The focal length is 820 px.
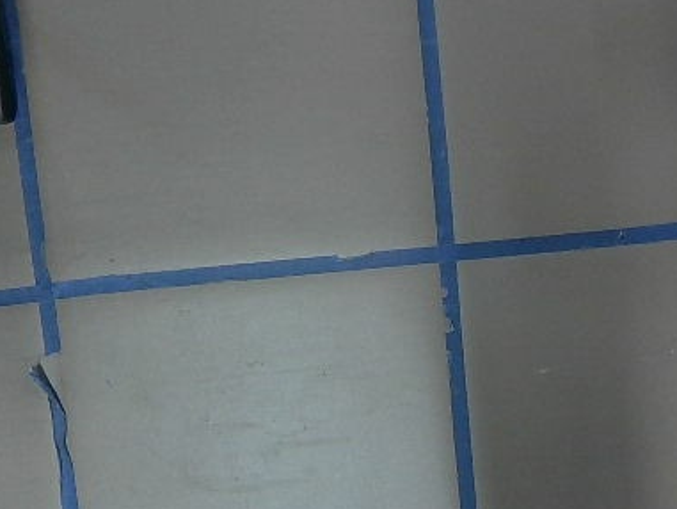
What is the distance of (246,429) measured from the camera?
1.637 feet

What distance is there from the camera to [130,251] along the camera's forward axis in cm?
50.1

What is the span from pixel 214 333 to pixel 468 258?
15.8 centimetres

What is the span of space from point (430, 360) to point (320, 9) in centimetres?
21.4

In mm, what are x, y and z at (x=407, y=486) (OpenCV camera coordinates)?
(42, 140, 490)

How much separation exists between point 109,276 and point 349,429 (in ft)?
0.559

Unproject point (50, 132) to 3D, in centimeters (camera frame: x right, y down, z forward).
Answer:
(-16.9, -7.2, 50.2)

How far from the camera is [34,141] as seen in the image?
0.504 m

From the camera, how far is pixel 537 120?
0.472 m

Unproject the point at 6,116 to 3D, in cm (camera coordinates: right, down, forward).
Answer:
(-19.3, -8.0, 49.8)

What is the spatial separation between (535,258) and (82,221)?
0.885ft

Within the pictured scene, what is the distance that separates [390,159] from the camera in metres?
0.482

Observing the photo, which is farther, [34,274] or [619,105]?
[34,274]

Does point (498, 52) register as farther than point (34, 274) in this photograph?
No

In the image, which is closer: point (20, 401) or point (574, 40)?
point (574, 40)

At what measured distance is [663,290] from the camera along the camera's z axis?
0.469 meters

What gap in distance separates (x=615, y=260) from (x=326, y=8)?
22.3 cm

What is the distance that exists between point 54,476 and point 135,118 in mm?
223

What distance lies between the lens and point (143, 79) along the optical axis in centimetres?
49.5

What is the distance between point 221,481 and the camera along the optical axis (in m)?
0.502

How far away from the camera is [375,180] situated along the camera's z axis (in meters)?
0.484
